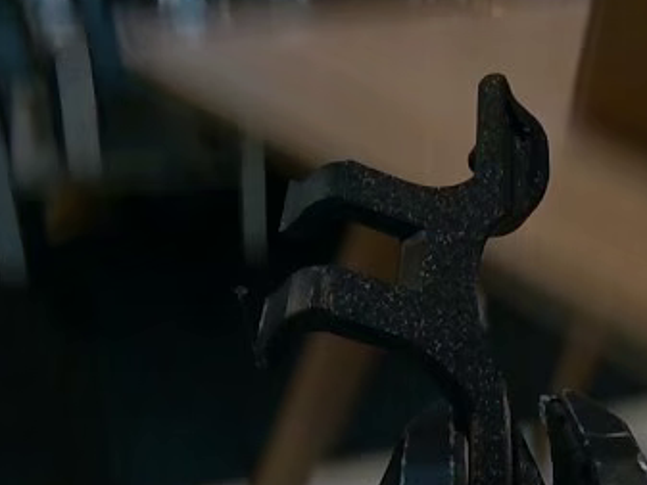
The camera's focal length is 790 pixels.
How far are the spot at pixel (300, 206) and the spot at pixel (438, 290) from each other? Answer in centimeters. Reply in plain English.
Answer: It comes to 2.8 cm.
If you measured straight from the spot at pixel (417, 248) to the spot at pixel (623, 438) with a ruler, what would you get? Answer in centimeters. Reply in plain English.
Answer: 3.9 cm
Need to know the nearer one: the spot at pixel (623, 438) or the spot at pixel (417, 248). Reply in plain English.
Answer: The spot at pixel (623, 438) is nearer.
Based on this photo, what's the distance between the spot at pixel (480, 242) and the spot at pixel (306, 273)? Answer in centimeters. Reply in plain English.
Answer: 2.8 cm
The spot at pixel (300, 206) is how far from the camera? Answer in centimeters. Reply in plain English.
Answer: 12.1 cm or so.
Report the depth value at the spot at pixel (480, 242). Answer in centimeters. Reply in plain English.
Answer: Maybe 11.4 cm.
